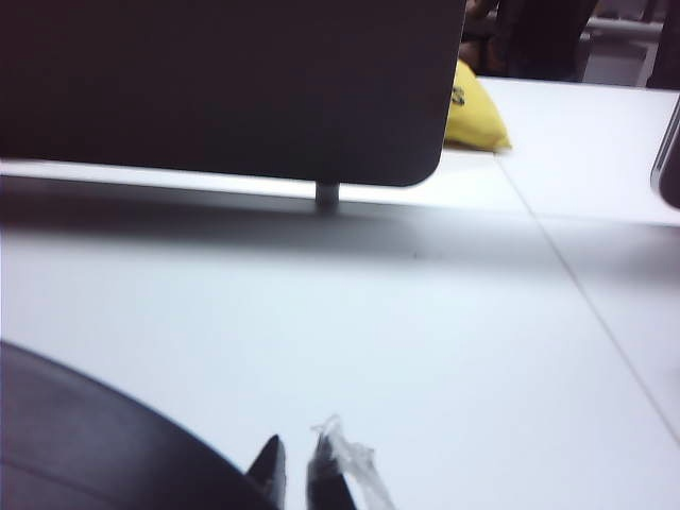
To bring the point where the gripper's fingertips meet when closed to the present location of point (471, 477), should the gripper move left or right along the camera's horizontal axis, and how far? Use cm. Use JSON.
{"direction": "right", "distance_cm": 6.6}

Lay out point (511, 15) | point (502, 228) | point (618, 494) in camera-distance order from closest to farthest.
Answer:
point (618, 494), point (502, 228), point (511, 15)

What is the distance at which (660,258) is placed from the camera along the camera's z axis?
1.350 feet

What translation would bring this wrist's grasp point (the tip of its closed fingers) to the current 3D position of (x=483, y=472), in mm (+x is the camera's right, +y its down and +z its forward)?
(73, 64, 128)

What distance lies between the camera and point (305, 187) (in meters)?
0.508

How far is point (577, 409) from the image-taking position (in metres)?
0.260

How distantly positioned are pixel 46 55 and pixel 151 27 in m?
0.096

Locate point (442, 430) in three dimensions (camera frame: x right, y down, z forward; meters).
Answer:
(0.048, 0.089, 0.244)

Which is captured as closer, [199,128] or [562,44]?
[199,128]

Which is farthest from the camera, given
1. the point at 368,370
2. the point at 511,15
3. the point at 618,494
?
the point at 511,15

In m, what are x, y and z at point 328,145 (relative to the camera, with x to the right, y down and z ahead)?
(-0.016, -0.097, 0.433)

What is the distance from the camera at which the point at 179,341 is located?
0.293 metres

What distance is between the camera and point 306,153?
43.8 centimetres

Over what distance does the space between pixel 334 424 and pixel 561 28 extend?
296.7 centimetres

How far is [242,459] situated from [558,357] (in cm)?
19.3

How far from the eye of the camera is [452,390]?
267 millimetres

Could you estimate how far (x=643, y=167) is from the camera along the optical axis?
0.617 meters

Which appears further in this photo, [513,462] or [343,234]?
[343,234]

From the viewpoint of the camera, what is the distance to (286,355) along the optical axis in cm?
28.7

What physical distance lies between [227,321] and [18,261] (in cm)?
18.0

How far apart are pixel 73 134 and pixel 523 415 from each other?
1.407 ft

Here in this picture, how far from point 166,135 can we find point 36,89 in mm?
112

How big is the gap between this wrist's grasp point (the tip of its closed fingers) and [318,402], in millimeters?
166

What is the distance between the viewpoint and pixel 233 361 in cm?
28.1

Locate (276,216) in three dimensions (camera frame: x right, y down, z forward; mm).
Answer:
(-65, -35, 450)

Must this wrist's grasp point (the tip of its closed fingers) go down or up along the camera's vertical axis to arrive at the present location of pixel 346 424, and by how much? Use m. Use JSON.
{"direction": "down", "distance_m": 0.049}

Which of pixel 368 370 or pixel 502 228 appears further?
pixel 502 228
